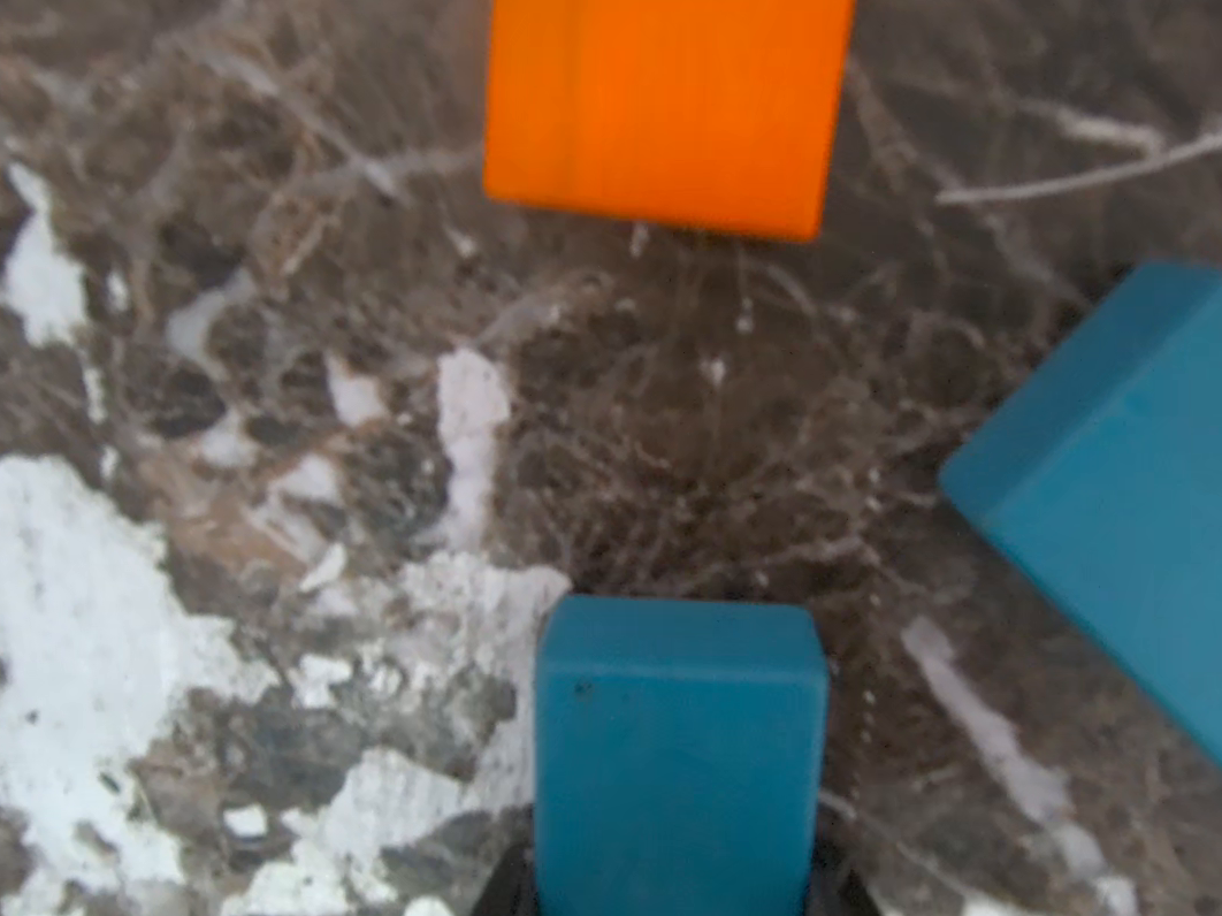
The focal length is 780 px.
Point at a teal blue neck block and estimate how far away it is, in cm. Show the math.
Pixel: (679, 691)
Edges: (537, 864), (807, 874)
Size in pixels = sqrt((807 - 537)^2 + (874 - 864)^2) = 270 px
Actual size: about 2.7 cm
Depth = focal length * actual size / size in pixels = 780 * 2.7 / 270 = 7.8 cm
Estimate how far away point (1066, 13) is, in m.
0.07
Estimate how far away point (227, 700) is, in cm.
9.4
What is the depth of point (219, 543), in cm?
8.9
